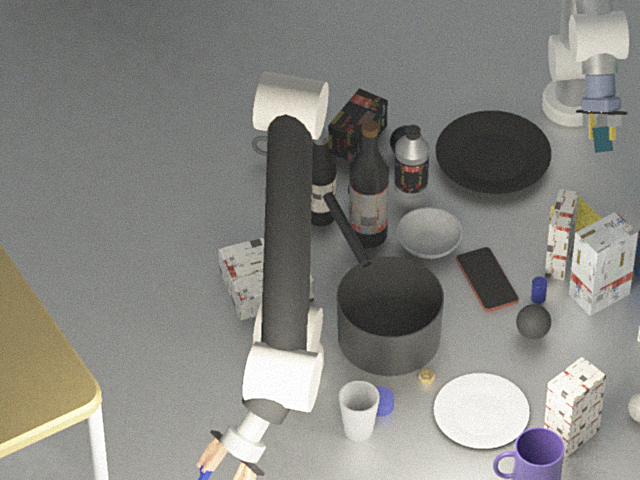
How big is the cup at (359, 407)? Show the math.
Physical span ≈ 10.9 cm
Edge pixels: (359, 381), (359, 440)
Span in the image = 440 - 381 = 59 px
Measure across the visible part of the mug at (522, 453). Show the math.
Physical span ≈ 11.7 cm
Edge pixels: (500, 453), (563, 453)
Span in the image = 563 - 500 = 63 px
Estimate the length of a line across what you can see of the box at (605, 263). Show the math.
Physical span ≈ 11.8 cm
Edge pixels: (572, 260), (632, 267)
Span in the image = √((632 - 572)² + (267 - 260)²) = 60 px
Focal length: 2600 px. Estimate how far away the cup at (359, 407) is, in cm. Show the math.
Depth = focal length × physical span / span in the image = 2600 × 10.9 / 59 = 480.3 cm
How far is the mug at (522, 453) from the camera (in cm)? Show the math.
Depth = focal length × physical span / span in the image = 2600 × 11.7 / 63 = 482.9 cm
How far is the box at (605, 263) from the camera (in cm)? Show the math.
Depth = focal length × physical span / span in the image = 2600 × 11.8 / 60 = 511.3 cm
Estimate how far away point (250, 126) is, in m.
5.281
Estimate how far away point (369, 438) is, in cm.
474.7
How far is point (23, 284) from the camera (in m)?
4.388
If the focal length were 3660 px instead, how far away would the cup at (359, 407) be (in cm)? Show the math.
Depth = focal length × physical span / span in the image = 3660 × 10.9 / 59 = 676.2 cm
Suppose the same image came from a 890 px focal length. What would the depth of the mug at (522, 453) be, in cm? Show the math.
Depth = focal length × physical span / span in the image = 890 × 11.7 / 63 = 165.3 cm
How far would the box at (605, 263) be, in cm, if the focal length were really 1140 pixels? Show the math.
Depth = focal length × physical span / span in the image = 1140 × 11.8 / 60 = 224.2 cm
